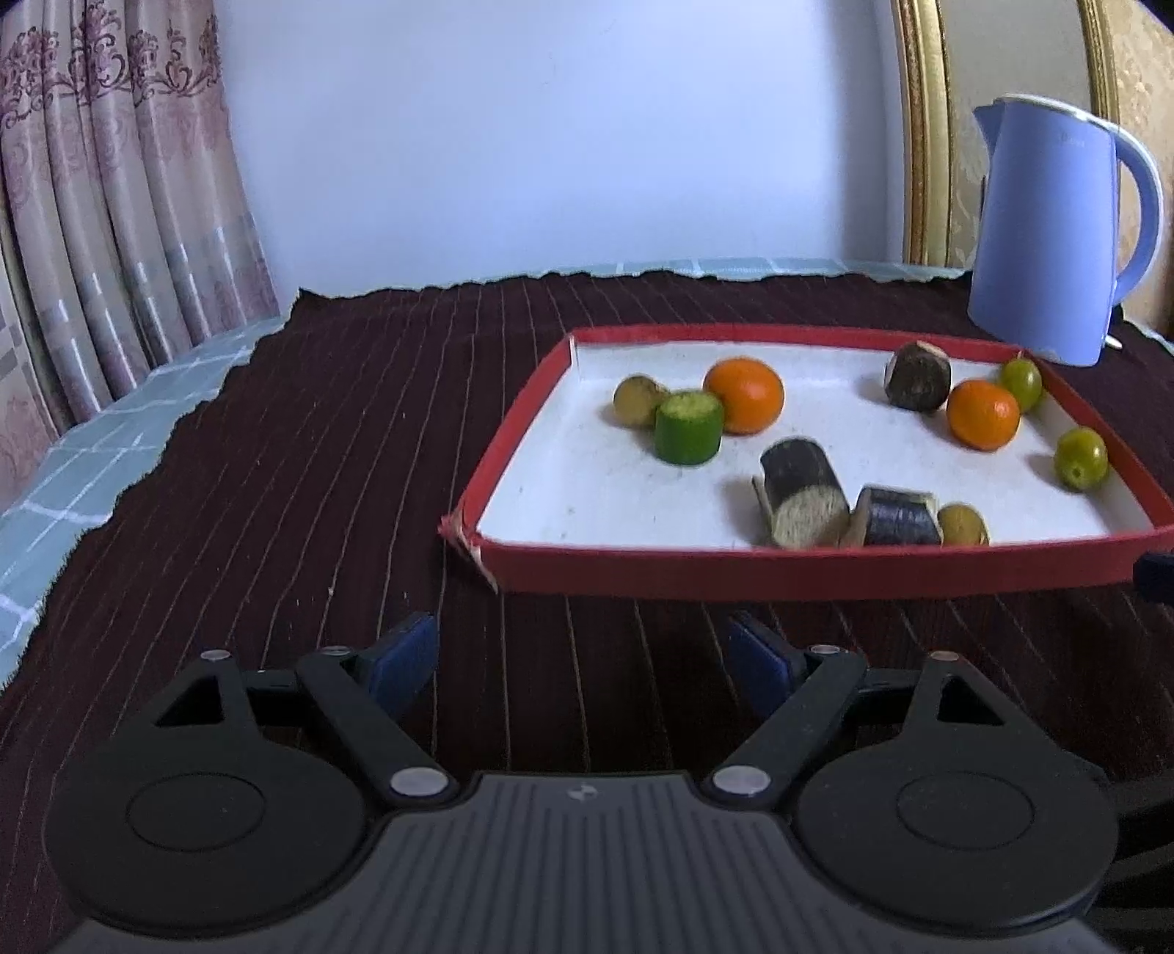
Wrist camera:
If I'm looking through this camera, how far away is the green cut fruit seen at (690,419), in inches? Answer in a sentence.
Along the camera's viewing axis, the green cut fruit seen at (690,419) is 9.8 inches out.

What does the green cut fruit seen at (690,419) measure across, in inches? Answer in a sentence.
For the green cut fruit seen at (690,419), the width is 1.3 inches.

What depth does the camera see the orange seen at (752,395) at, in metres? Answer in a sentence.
The depth of the orange seen at (752,395) is 0.262 metres.

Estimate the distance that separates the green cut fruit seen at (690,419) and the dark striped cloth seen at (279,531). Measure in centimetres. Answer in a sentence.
The distance of the green cut fruit seen at (690,419) from the dark striped cloth seen at (279,531) is about 21.6 centimetres.

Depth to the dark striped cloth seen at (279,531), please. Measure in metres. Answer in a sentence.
The distance between the lens and the dark striped cloth seen at (279,531) is 0.257 metres.

